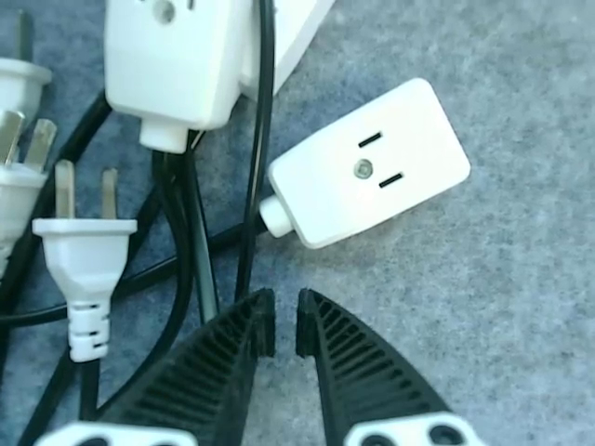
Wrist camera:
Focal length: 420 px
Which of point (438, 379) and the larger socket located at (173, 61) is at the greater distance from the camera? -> point (438, 379)
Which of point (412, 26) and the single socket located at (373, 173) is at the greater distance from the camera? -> point (412, 26)
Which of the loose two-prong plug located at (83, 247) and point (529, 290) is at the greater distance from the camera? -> point (529, 290)
